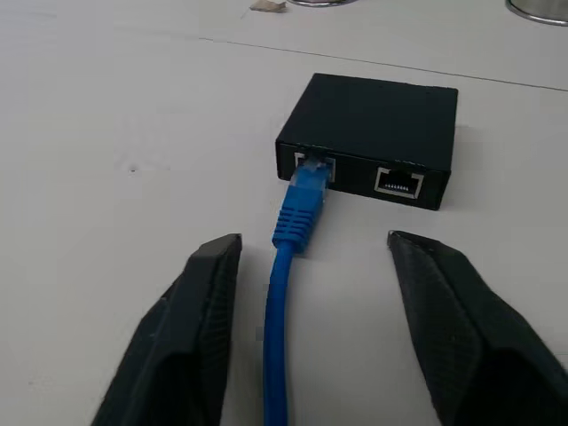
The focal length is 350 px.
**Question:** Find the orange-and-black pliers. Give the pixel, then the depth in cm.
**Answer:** I'd need a view that shows the orange-and-black pliers, and this one doesn't.

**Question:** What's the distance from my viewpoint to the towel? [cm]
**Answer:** No towel in view, so I can't say.

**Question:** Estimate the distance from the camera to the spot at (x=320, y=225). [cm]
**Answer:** Maybe 11.7 centimetres.

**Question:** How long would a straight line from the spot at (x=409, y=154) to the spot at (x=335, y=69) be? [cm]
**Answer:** 9.9 centimetres

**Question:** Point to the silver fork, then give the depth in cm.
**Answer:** I can't answer that: there isn't a silver fork in the photo.

